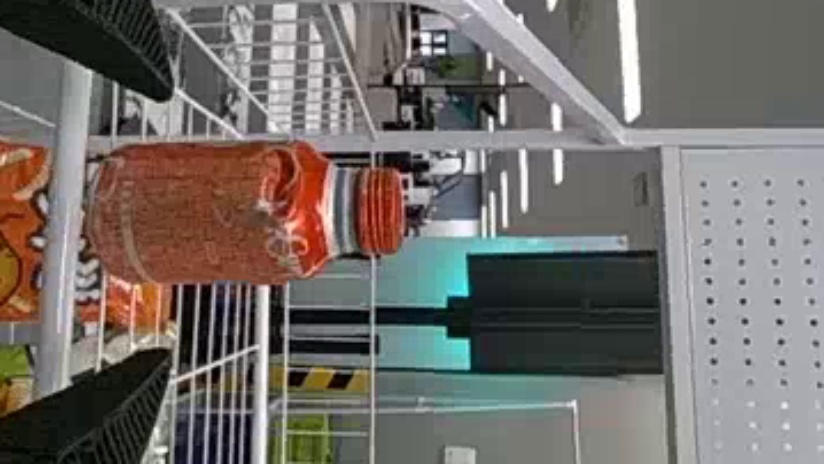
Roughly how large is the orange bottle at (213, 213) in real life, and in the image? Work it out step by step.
Real size ≈ 12.9 cm
Edges: (88, 213), (402, 213)
Apparent size = 402 − 88 = 314 px
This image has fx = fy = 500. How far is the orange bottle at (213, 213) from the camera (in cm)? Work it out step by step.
Depth = focal length × real size ÷ apparent size = 500 × 12.9 ÷ 314 = 20.5 cm
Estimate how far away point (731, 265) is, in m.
0.399
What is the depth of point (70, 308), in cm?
19.4
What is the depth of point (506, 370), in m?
1.366
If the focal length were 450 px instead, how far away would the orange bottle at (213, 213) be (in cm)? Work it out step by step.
Depth = focal length × real size ÷ apparent size = 450 × 12.9 ÷ 314 = 18.5 cm
